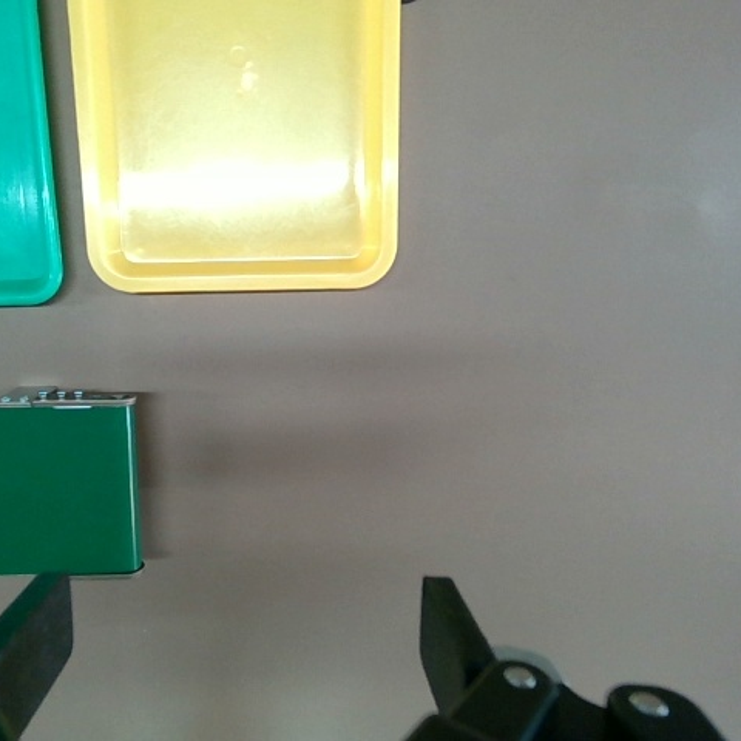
Is the gap between the fingertips and the tray at (236, 119) smaller than 100 cm? yes
